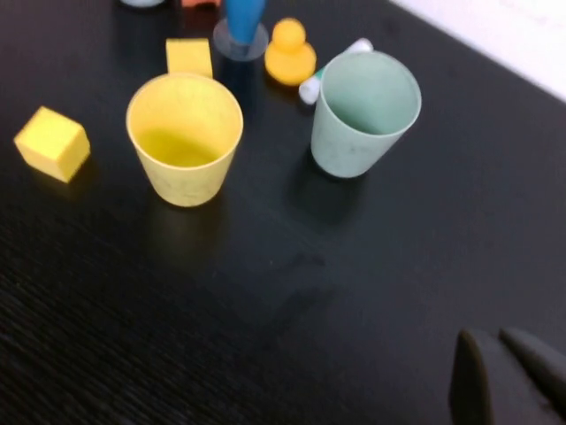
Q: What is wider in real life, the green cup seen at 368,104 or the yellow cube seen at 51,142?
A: The green cup.
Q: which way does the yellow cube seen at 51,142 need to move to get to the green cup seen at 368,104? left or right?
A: Right.
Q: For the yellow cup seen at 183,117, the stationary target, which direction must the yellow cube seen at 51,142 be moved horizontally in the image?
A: Right.
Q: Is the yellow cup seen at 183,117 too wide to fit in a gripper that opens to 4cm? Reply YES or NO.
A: YES.
